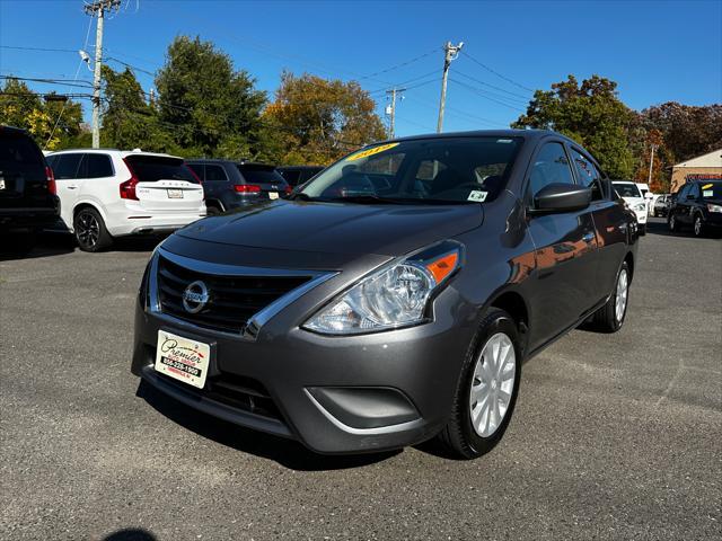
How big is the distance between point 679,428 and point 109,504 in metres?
2.80

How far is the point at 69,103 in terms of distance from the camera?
47.2 metres

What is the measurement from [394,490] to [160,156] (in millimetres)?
8228

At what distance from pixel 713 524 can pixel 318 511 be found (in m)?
1.51

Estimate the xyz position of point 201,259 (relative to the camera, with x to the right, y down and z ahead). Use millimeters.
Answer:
(-690, -46, 2525)

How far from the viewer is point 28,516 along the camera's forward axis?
2.20m

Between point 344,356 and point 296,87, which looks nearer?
point 344,356

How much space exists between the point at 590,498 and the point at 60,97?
3087 centimetres

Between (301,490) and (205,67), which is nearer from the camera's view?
(301,490)

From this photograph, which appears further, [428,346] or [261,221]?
[261,221]

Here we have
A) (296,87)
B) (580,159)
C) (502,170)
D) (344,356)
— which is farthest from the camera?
(296,87)

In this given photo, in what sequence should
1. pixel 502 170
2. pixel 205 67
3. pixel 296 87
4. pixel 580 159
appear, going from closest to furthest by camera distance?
1. pixel 502 170
2. pixel 580 159
3. pixel 205 67
4. pixel 296 87

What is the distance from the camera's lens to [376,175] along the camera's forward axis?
3729 mm

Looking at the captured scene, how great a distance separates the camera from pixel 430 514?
88.9 inches

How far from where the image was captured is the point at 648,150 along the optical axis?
78.3 metres

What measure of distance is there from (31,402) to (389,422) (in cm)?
219

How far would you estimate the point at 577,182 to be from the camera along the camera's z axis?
13.5 ft

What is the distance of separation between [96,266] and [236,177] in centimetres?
407

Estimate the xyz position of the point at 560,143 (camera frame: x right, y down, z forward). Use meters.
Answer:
(1.35, -0.86, 3.96)

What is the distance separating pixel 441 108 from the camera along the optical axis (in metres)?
32.2

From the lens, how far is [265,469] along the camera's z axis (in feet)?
8.46

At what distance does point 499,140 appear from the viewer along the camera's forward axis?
358 centimetres

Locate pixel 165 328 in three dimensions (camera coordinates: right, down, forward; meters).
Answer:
(-0.86, 0.25, 2.56)
